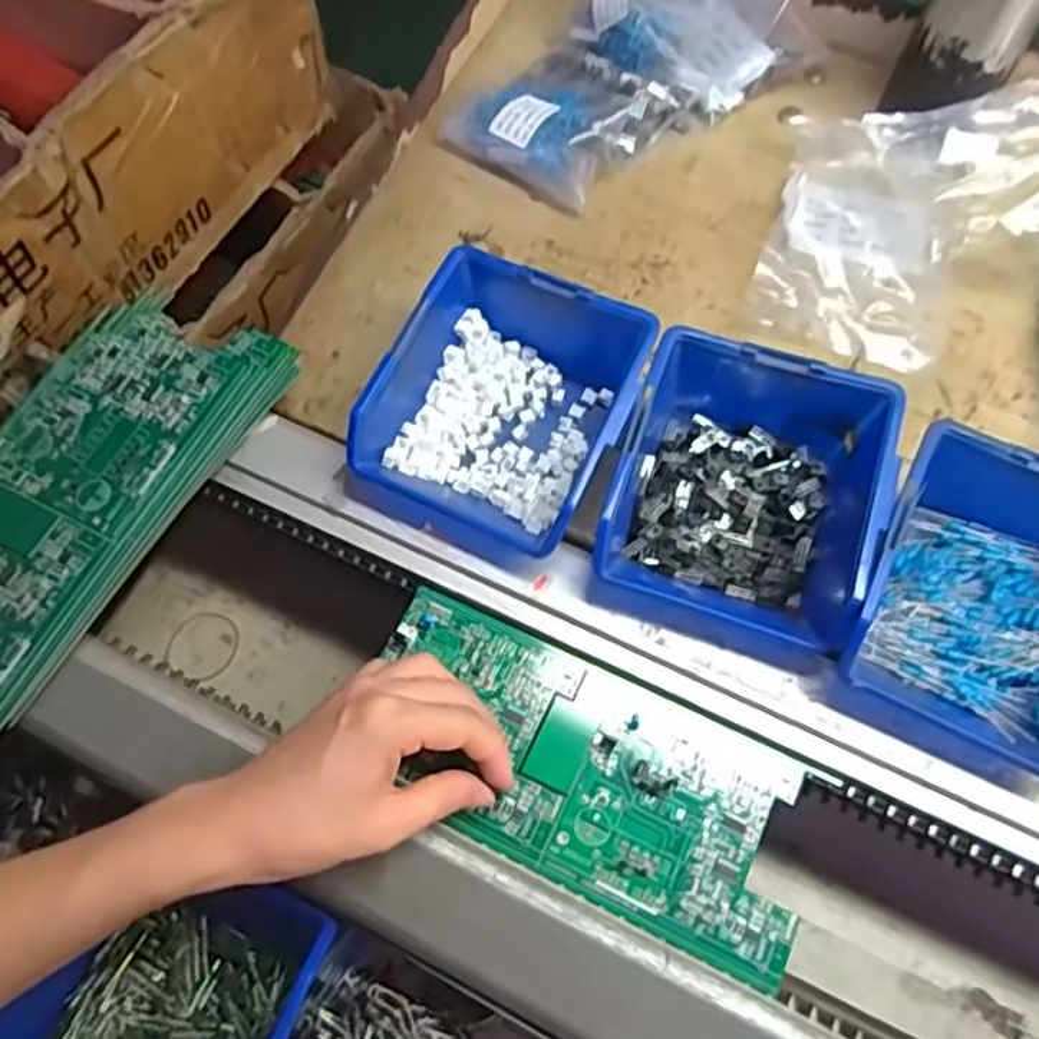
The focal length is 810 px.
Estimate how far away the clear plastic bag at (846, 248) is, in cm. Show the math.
Endpoints: (853, 121), (853, 365)
Actual span ~ 14.4 cm
Span in the image = 365 - 121 = 244 px
Depth = focal length * actual span / span in the image = 810 * 14.4 / 244 = 47.8 cm
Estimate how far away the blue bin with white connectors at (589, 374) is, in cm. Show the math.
Endpoints: (565, 279), (438, 536)
Actual span ~ 14.7 cm
Span in the image = sqrt((565 - 438)**2 + (536 - 279)**2) = 287 px
Depth = focal length * actual span / span in the image = 810 * 14.7 / 287 = 41.5 cm
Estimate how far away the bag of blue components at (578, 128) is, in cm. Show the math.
Endpoints: (440, 137), (687, 110)
Actual span ~ 16.0 cm
Span in the image = sqrt((687 - 440)**2 + (137 - 110)**2) = 248 px
Depth = focal length * actual span / span in the image = 810 * 16.0 / 248 = 52.3 cm
